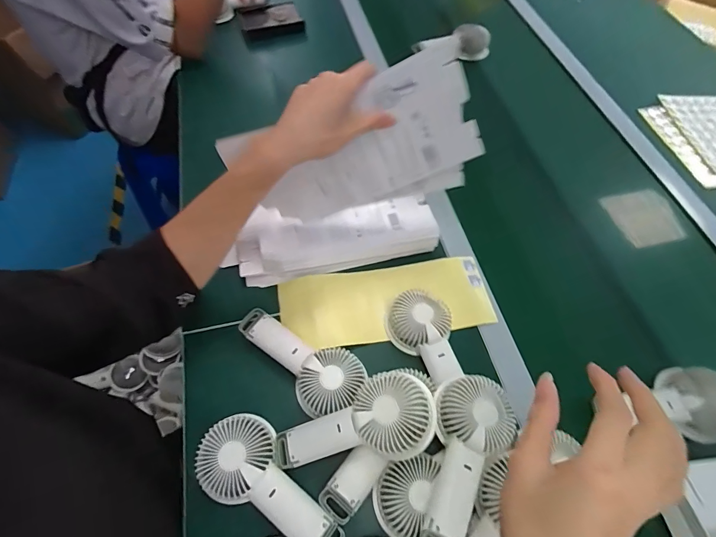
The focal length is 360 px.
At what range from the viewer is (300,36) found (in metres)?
0.870

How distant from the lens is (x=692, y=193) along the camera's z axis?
0.683 meters

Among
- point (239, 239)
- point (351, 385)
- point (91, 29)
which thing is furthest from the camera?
point (91, 29)

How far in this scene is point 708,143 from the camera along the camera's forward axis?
27.15 inches

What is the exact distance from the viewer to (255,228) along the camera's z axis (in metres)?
0.516

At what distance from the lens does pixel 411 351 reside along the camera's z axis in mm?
488

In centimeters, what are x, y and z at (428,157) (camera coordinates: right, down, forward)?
(8.9, -13.9, 45.7)

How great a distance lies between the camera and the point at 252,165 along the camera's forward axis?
378 millimetres

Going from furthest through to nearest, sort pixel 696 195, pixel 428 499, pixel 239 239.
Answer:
pixel 696 195 → pixel 239 239 → pixel 428 499

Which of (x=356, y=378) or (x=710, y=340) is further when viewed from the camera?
(x=710, y=340)

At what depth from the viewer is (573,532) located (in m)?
0.200

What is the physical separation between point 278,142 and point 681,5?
1.754m

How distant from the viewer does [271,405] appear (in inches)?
17.67

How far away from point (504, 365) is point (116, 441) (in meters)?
0.450

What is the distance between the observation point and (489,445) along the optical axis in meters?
0.379

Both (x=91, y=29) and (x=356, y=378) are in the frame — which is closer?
(x=356, y=378)

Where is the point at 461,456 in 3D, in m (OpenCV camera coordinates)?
(0.106, 0.193, 0.374)

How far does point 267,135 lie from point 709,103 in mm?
909

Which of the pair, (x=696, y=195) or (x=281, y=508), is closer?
(x=281, y=508)

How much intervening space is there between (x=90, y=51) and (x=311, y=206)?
2.357 feet

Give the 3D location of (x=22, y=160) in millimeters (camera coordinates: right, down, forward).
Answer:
(-1304, -420, 1413)

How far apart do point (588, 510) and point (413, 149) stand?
1.248 feet

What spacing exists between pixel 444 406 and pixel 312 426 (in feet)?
0.497
